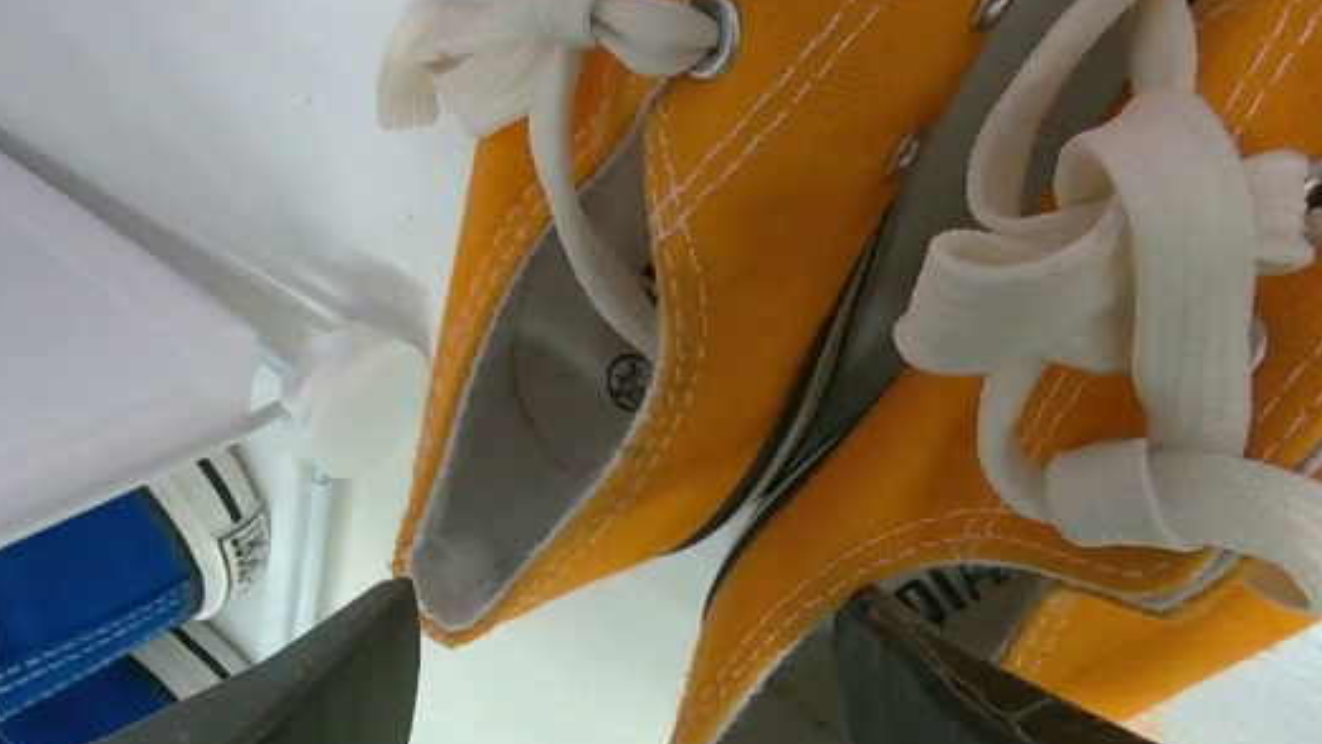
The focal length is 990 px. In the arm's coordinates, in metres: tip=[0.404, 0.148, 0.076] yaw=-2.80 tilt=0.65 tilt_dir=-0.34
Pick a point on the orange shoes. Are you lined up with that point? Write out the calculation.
Orange shoes: at (761, 251)
Where the gripper would land if lowered straight down: (671, 546)
Offset right in the image ≈ 0.017 m
Offset up in the image ≈ 0.052 m
Image right, in the arm's axes = (cos(yaw), sin(yaw)) = (cos(-2.80), sin(-2.80)) = (-0.942, -0.335)
Image up, in the arm's axes = (-sin(yaw), cos(yaw)) = (0.335, -0.942)
Move = offset right × image right + offset up × image up = 0.017 × (-0.942, -0.335) + 0.052 × (0.335, -0.942) = (0.001, -0.055) m
Goal = tip + move = (0.404, 0.148) + (0.001, -0.055) = (0.405, 0.093) m
Distance to move = √(0.001² + (-0.055)²) = 0.055 m
Lined up (within 0.02 m)? 0.055 ≥ 0.02, so no
